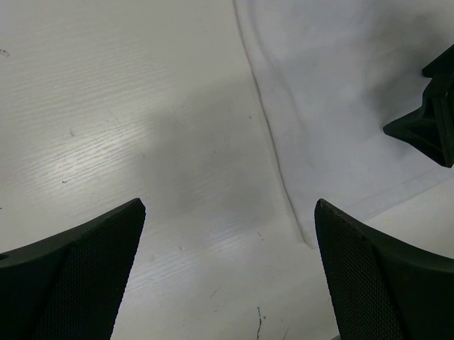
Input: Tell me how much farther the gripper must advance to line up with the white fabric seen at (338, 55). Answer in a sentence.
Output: Depth-wise, along the approach, the white fabric seen at (338, 55) lies in front of the fingers by 0.215 meters.
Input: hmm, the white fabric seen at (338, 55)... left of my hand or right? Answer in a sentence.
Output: Relative to the end effector, the white fabric seen at (338, 55) falls on the right.
